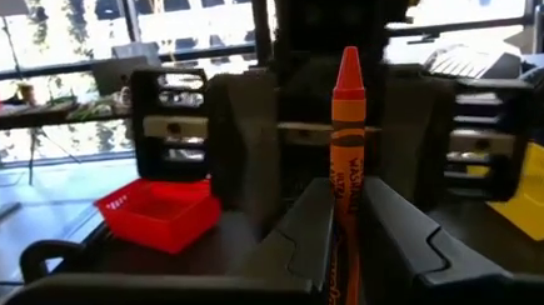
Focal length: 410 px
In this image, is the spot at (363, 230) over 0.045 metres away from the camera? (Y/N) Y.
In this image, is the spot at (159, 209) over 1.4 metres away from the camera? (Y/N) N.
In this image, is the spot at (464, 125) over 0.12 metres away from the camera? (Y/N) Y.
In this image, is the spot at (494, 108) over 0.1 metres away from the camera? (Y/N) Y.
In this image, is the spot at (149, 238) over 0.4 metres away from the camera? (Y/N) Y.
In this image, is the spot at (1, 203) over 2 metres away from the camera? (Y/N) Y.
